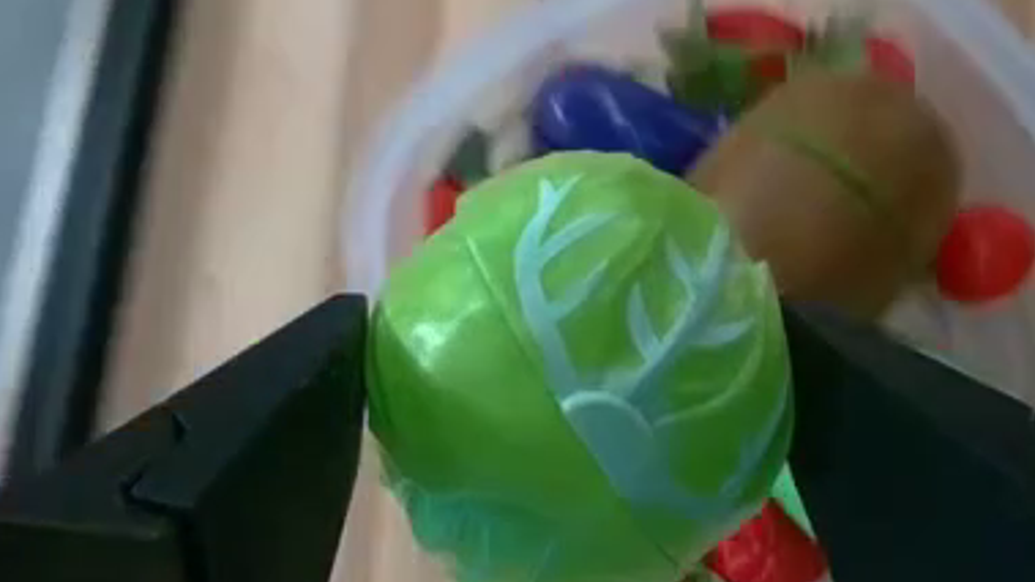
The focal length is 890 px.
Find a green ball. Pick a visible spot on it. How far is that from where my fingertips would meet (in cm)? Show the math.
Where the fingertips would meet: pixel (588, 345), depth ≈ 11.0 cm
Green ball: pixel (583, 367), depth ≈ 8.8 cm
Forward = object depth − fingertip depth = 8.8 − 11.0 = -2.2 cm
Right of the fingertips ≈ -0.2 cm
Down from the fingertips ≈ -0.1 cm
Straight-line distance = √(forward² + right² + down²) = √((-2.2)² + (-0.2)² + (-0.1)²) = 2.2 cm
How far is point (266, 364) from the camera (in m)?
0.082
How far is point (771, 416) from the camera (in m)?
0.093
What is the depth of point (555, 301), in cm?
9.0
